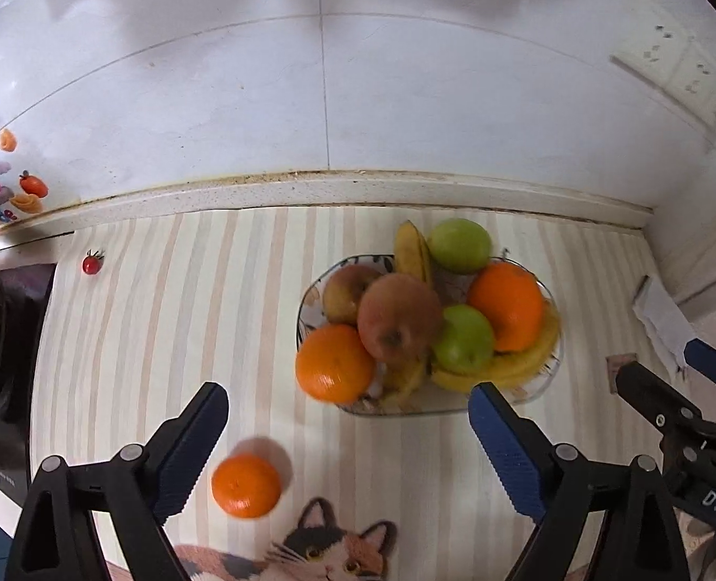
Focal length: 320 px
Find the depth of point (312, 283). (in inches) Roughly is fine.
13 in, roughly.
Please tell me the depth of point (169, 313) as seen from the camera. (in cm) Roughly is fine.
I'd estimate 32 cm.
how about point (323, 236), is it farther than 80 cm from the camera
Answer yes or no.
No
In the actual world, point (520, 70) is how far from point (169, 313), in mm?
That's roughly 435 mm.
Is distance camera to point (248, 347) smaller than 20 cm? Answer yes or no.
No
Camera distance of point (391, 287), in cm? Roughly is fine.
It's about 22 cm away.
